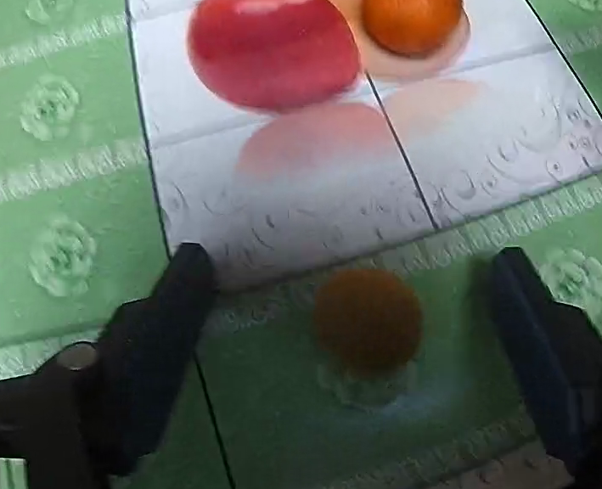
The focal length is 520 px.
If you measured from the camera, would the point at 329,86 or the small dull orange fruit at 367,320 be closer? small dull orange fruit at 367,320
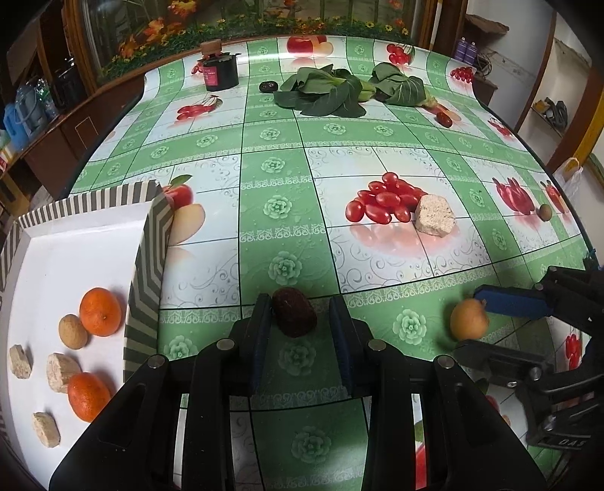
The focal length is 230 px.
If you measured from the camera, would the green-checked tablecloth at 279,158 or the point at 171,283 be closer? point at 171,283
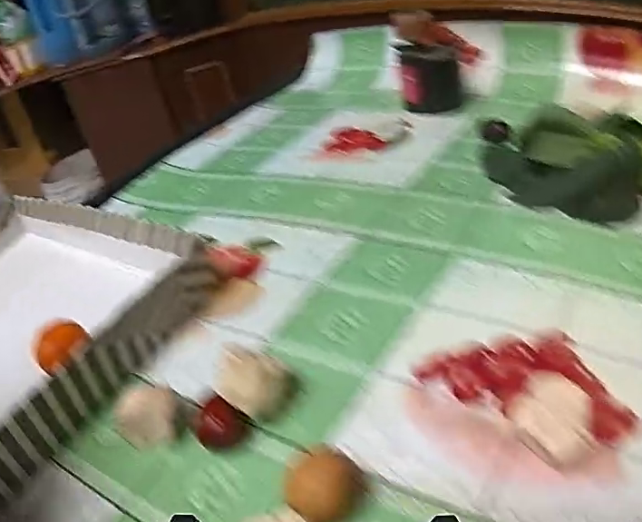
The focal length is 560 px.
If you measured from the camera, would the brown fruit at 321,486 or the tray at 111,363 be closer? brown fruit
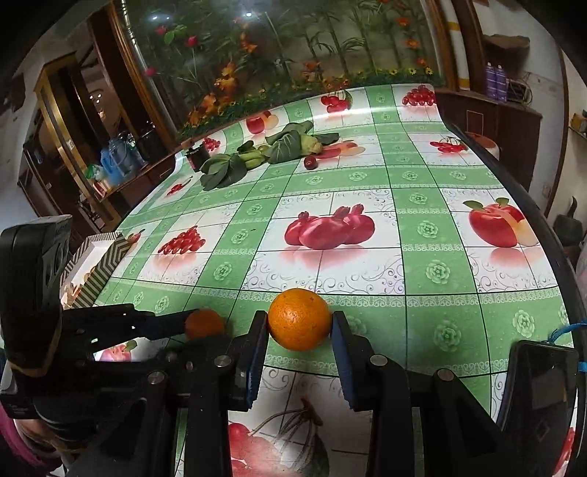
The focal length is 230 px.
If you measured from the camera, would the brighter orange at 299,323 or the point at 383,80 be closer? brighter orange at 299,323
